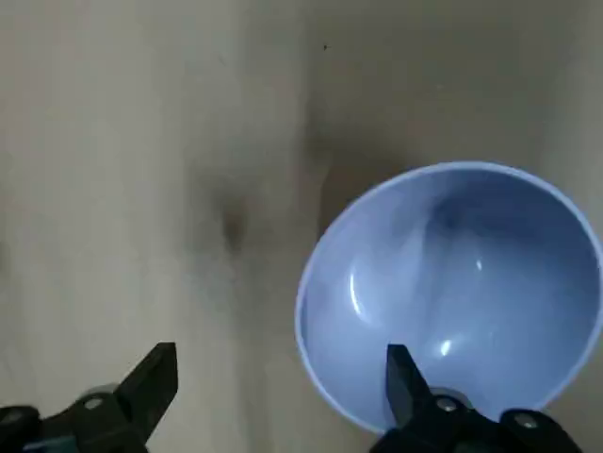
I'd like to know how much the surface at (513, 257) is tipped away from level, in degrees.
53
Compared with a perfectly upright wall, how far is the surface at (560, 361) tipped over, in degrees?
27
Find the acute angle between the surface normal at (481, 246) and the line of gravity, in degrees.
22
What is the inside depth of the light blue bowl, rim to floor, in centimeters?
4.5
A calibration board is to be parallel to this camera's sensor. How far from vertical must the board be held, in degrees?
75
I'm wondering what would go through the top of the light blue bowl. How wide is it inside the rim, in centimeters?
12.9
